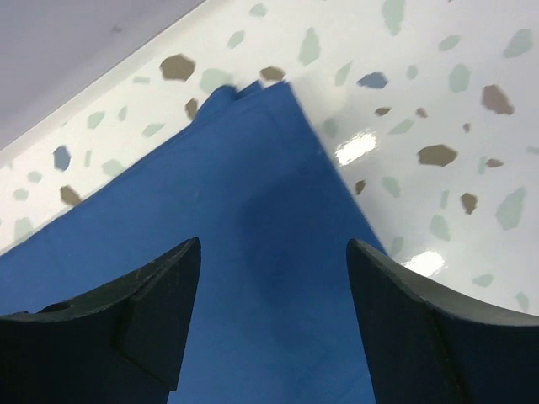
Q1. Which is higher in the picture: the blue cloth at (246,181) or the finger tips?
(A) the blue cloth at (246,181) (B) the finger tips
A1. (A)

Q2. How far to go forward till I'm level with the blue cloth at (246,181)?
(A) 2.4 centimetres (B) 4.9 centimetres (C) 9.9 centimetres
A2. (B)

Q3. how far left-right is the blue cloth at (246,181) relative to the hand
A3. Left by 1.5 centimetres

